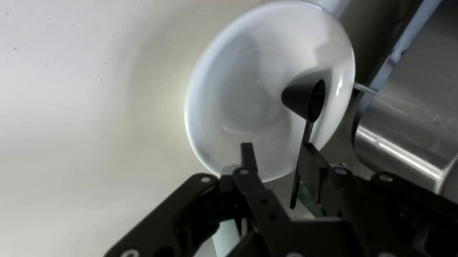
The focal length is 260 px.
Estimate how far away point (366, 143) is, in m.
0.21
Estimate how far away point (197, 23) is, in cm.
17.5
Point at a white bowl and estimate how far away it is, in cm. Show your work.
Pixel: (285, 41)
Opposite edges: (194, 151), (344, 31)
Span in pixels = √((344 − 194)² + (151 − 31)²) = 192 px
Actual span ≈ 13.8 cm
Depth = focal length × actual span / span in pixels = 260 × 13.8 / 192 = 18.7 cm
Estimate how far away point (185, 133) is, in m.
0.21
